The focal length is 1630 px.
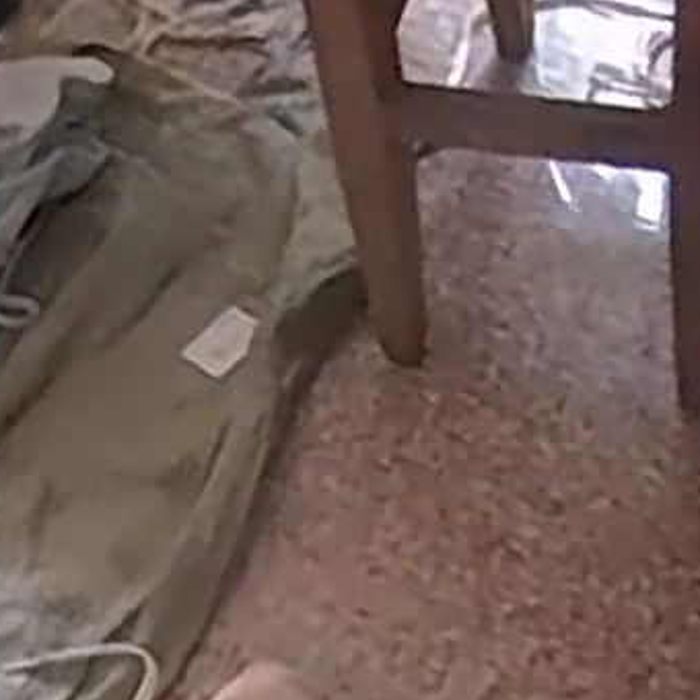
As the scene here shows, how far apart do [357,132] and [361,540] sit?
263 millimetres

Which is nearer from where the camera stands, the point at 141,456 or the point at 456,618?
the point at 456,618

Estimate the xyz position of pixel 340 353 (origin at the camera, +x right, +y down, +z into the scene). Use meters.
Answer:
(-0.006, 0.002, 1.066)

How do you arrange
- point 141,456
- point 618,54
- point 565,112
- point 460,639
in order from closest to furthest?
1. point 565,112
2. point 460,639
3. point 141,456
4. point 618,54

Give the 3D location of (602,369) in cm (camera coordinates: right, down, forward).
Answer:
(16.2, 1.3, 104.2)

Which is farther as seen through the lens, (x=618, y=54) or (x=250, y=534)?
(x=618, y=54)

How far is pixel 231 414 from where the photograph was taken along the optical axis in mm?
1028

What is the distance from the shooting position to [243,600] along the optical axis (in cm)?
98.7

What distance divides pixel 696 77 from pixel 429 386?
0.320m

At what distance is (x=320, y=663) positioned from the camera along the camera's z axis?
0.956 metres

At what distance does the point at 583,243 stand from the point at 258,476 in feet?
0.909

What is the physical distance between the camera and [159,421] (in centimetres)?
107.2

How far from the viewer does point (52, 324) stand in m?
1.116

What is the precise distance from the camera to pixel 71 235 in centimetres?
114.9

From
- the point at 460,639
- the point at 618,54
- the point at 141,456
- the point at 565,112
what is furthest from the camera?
the point at 618,54

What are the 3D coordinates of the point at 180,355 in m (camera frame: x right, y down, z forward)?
(-0.111, 0.003, 1.092)

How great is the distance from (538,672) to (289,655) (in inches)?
5.68

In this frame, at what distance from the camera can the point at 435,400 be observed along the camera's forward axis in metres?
1.049

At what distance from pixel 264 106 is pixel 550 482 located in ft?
1.242

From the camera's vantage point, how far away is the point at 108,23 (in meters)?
1.284

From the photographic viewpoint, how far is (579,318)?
1073 mm

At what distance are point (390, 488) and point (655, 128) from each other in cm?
30.0

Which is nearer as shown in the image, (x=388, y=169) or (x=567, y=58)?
(x=388, y=169)
